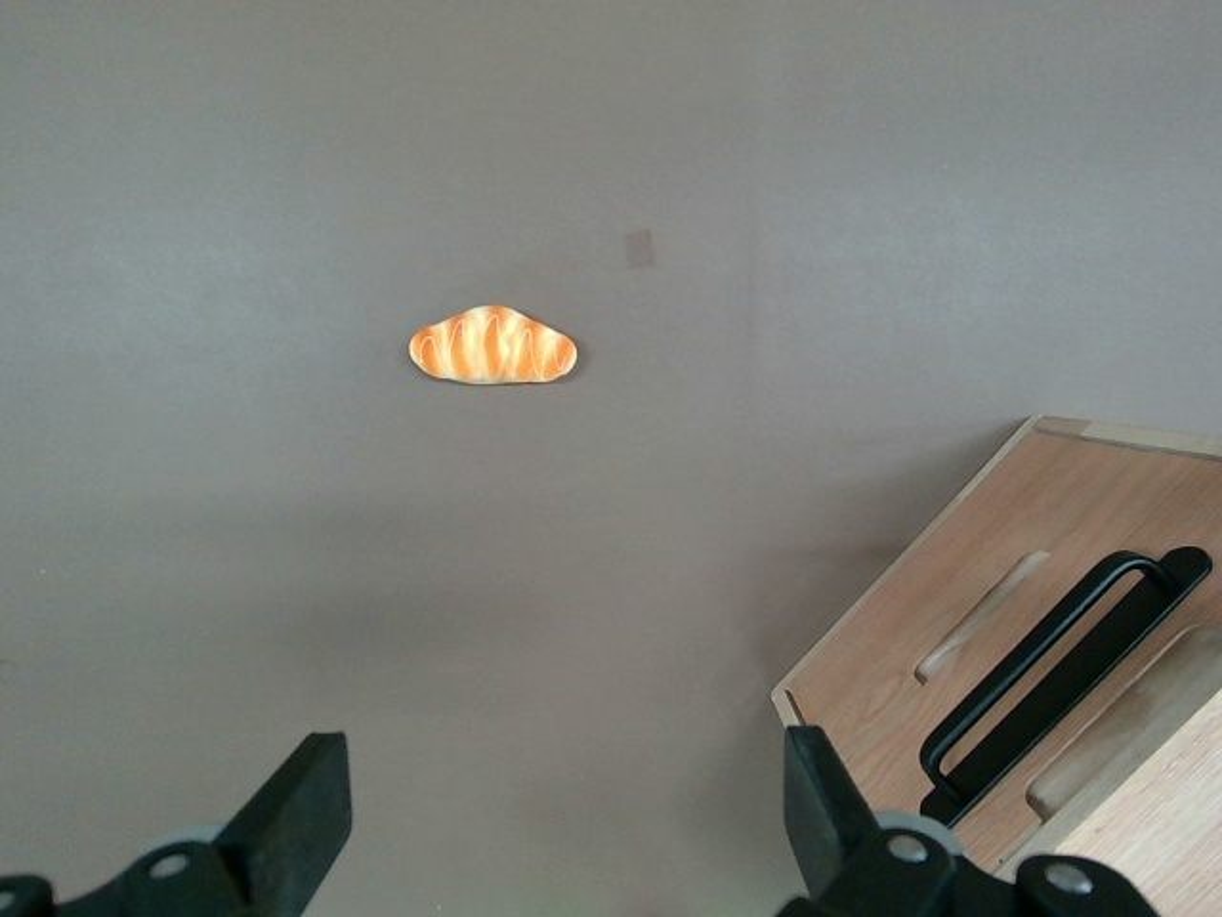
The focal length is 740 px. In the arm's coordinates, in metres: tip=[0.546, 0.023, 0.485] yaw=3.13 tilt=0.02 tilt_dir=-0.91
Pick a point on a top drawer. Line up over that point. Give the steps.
Top drawer: pixel (993, 633)
Spot straight below the gripper: (606, 445)
Offset right in the image ≈ 0.249 m
Offset up in the image ≈ -0.099 m
Image right, in the arm's axes = (cos(yaw), sin(yaw)) = (cos(3.13), sin(3.13)) = (-1.000, 0.012)
Image up, in the arm's axes = (-sin(yaw), cos(yaw)) = (-0.012, -1.000)
Move = offset right × image right + offset up × image up = 0.249 × (-1.000, 0.012) + (-0.099) × (-0.012, -1.000) = (-0.248, 0.102) m
New position = tip + move = (0.546, 0.023) + (-0.248, 0.102) = (0.298, 0.125) m
Length of the move = √((-0.248)² + 0.102²) = 0.268 m
Lined up already (within 0.02 m)? 0.268 ≥ 0.02, so no
